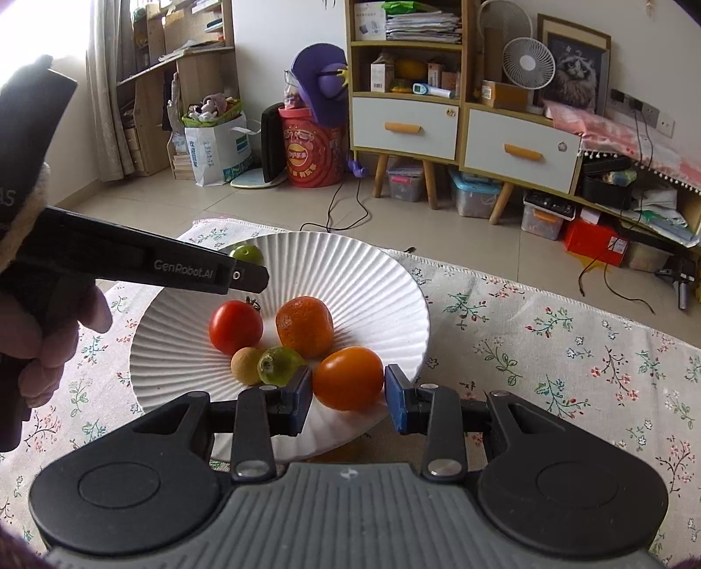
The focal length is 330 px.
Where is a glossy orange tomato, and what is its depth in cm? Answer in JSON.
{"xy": [348, 377], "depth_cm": 13.6}
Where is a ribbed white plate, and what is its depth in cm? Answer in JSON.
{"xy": [373, 280], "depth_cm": 24.8}
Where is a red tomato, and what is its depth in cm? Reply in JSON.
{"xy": [235, 327], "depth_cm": 21.3}
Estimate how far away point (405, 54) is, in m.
0.895
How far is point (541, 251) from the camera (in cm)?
91.0
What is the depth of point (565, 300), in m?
0.260
